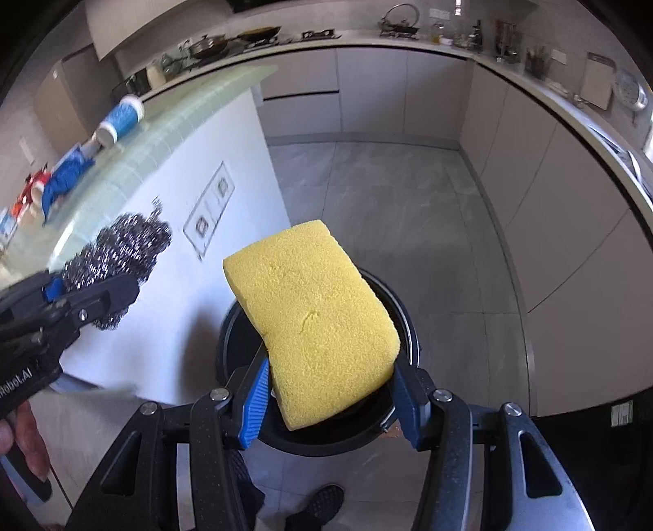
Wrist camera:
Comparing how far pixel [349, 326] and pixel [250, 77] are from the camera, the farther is pixel [250, 77].
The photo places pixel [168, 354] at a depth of 32 cm.
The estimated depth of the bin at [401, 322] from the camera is 28 cm.
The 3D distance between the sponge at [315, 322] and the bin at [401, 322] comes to 19 cm.
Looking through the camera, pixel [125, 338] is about 23 cm away.
